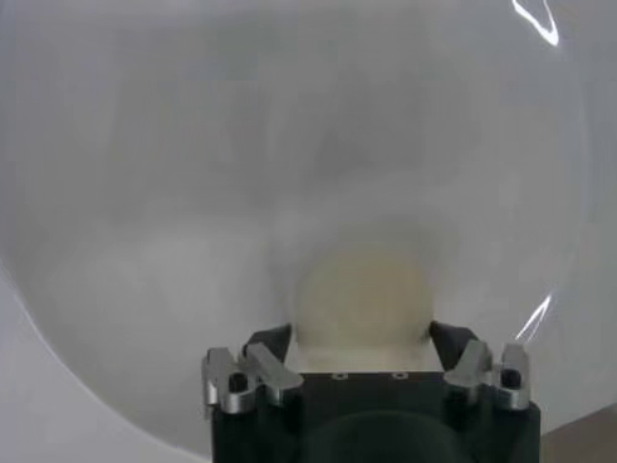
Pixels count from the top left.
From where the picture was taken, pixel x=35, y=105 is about 19.5 cm away.
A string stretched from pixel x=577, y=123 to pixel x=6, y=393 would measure 36.0 cm.
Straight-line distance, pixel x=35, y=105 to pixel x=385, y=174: 17.3 cm.
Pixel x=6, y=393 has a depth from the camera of 20.4 cm.
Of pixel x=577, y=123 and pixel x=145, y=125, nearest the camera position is pixel x=145, y=125.
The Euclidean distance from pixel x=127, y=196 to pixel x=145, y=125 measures 3.5 cm.
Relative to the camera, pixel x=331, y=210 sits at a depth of 23.0 cm.
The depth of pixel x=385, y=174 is 23.6 cm.
